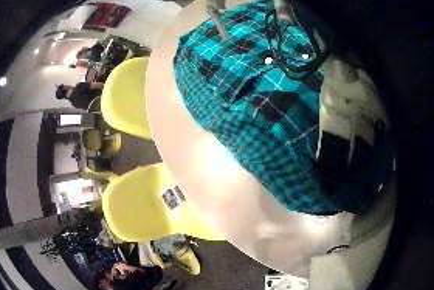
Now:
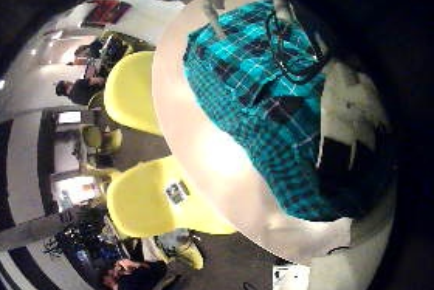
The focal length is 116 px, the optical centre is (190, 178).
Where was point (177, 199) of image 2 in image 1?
[172, 204]
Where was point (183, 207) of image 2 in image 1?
[178, 212]
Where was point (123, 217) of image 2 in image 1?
[117, 221]
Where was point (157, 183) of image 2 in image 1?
[152, 188]
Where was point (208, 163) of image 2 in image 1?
[195, 169]
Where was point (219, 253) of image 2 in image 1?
[216, 259]
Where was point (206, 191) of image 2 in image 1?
[194, 197]
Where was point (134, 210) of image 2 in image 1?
[129, 214]
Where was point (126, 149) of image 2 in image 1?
[125, 153]
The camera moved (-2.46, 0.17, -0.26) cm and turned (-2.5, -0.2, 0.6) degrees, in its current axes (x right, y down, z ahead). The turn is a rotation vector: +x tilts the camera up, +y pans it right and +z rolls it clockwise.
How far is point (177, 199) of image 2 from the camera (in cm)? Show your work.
In image 1: (172, 204)
Lens distortion: small
With the camera's turn undone = (172, 204) rotated by (2.5, 0.2, -0.6) degrees = (173, 199)
Shift in x = 173 - 177 = -4 px, too small to triangulate
Depth by eye ~ 72.8 cm
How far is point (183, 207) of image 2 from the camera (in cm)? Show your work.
In image 1: (178, 212)
Lens distortion: small
With the camera's turn undone = (178, 212) rotated by (2.5, 0.2, -0.6) degrees = (179, 207)
Shift in x = 179 - 183 = -4 px, too small to triangulate
Depth by eye ~ 73.4 cm
